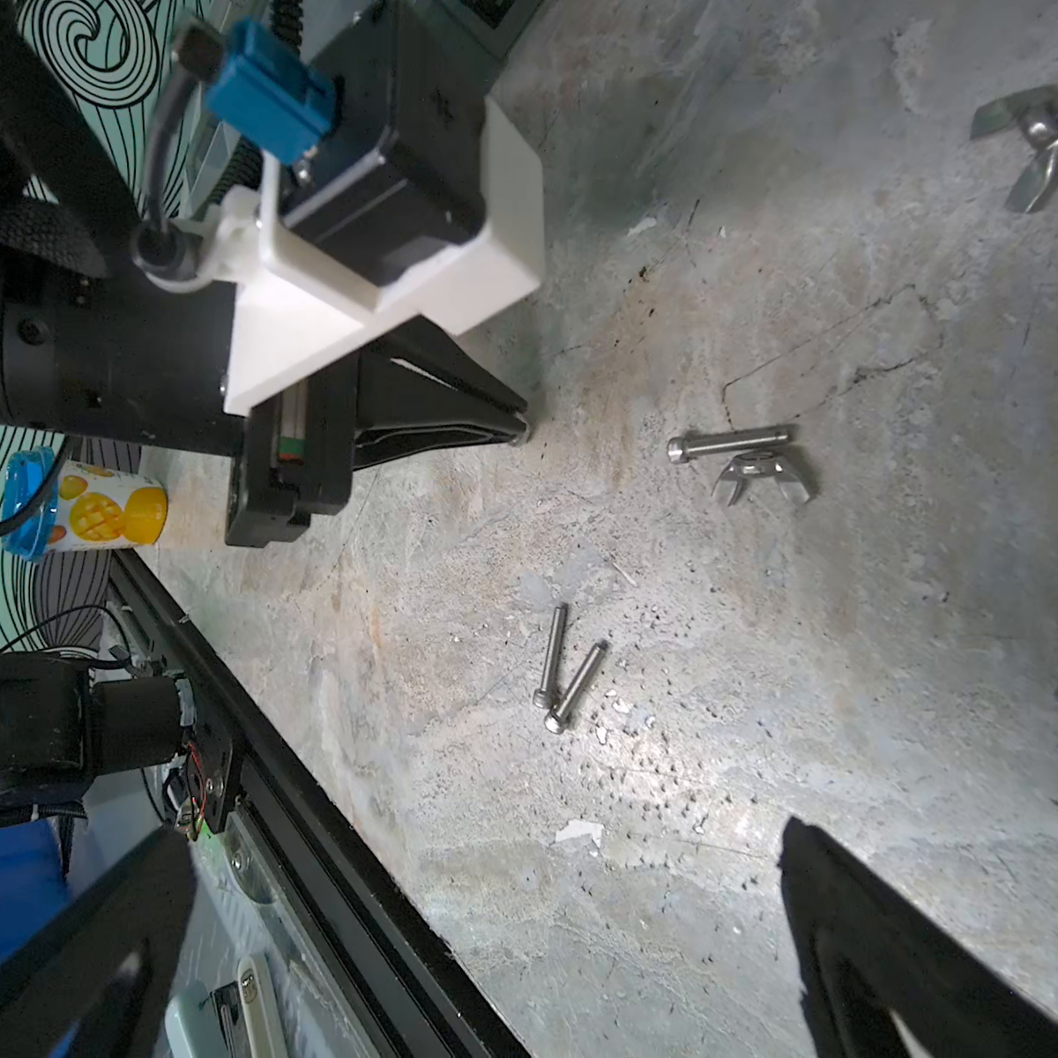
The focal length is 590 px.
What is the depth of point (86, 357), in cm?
15.5
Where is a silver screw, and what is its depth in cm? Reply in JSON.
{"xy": [558, 714], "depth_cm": 21.7}
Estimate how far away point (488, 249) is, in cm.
11.7
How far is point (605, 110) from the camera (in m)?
0.230
